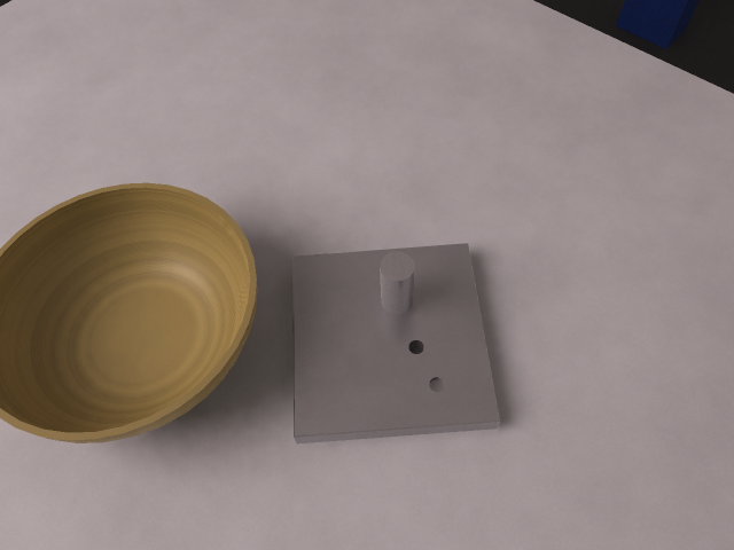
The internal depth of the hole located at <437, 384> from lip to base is 0.3 cm.
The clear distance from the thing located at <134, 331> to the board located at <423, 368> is 2.3 cm.
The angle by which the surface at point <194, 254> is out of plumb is 46°.
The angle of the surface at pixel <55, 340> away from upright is 56°.
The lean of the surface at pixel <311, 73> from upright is 90°.
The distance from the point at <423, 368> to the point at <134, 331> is 14.5 cm.
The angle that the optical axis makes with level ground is 59°.
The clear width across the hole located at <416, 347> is 0.7 cm.
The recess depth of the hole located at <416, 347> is 0.8 cm.
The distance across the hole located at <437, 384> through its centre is 0.7 cm.
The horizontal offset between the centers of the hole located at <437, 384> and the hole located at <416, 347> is 2.1 cm.
